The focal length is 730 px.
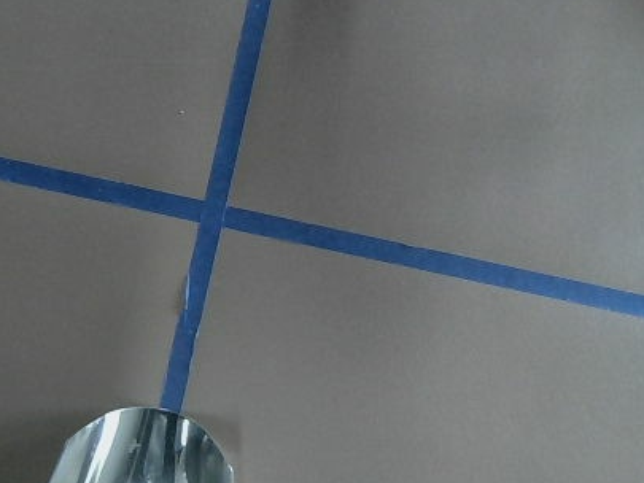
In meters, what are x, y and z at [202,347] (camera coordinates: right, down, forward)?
(-0.053, 0.047, 0.324)

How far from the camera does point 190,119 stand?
32.5 centimetres

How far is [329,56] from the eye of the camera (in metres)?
0.333

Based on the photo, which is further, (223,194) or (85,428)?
(223,194)

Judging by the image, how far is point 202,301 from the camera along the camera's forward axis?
324 mm

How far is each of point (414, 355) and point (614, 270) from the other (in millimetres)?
100

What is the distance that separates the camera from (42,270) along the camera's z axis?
0.317m

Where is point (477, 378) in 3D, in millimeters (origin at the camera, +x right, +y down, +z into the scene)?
(71, 63, 338)

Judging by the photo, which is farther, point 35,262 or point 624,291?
point 624,291

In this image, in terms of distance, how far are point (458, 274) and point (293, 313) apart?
77mm

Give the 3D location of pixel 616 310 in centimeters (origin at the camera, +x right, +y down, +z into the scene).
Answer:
(13.5, 3.2, 34.5)

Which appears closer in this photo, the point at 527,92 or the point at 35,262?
the point at 35,262

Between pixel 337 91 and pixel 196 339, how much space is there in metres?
0.128

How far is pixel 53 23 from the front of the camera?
31.9 centimetres

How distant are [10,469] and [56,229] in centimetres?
10.7

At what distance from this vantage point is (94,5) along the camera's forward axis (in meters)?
0.321

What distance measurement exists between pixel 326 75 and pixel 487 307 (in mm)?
128

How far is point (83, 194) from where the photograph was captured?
1.048ft

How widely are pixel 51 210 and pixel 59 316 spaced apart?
0.047m

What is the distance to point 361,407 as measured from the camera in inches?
13.05

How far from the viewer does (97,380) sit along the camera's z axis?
12.54 inches
